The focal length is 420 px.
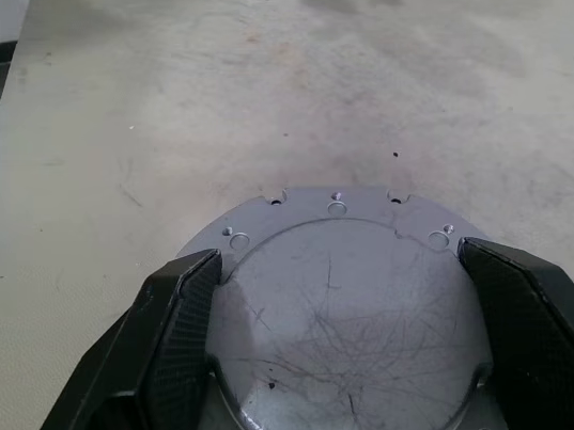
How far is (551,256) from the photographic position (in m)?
0.134

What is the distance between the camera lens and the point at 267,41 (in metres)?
0.215

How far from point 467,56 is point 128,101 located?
16.1cm

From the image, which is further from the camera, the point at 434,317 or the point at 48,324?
the point at 48,324

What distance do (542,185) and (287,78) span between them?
0.380 feet

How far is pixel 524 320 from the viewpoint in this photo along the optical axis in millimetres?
72

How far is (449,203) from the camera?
0.488 feet

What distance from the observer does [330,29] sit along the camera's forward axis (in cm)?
22.1

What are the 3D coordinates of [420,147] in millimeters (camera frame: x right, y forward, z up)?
(53, 167, 27)

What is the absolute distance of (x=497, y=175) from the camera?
0.513 feet

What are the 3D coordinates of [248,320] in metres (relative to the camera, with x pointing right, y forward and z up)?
(-0.008, 0.091, -0.023)

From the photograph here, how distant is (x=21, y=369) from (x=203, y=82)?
0.441ft

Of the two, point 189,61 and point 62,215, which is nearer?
point 62,215

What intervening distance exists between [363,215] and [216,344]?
0.050 metres

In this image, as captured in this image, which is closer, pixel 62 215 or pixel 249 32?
pixel 62 215

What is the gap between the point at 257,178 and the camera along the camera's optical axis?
15.9cm

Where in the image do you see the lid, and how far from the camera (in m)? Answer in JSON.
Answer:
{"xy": [340, 338], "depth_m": 0.087}

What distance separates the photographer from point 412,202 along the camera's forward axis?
0.113m
